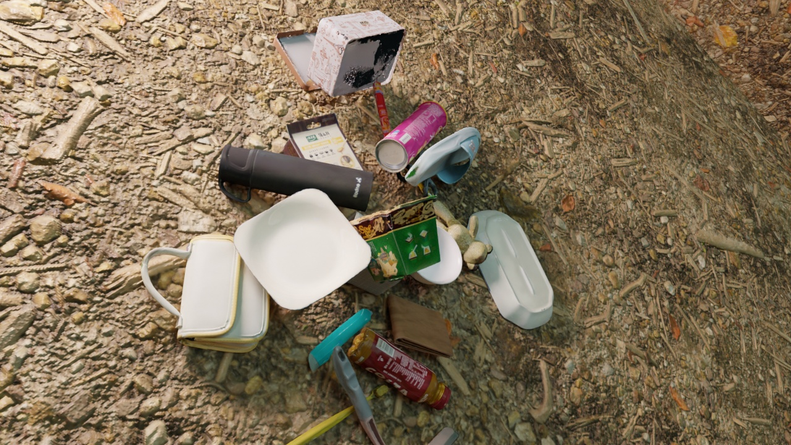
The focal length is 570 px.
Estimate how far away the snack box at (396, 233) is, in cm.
88.1
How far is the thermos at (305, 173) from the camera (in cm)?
93.1
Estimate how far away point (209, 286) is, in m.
0.775
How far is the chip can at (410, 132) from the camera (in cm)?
113.3
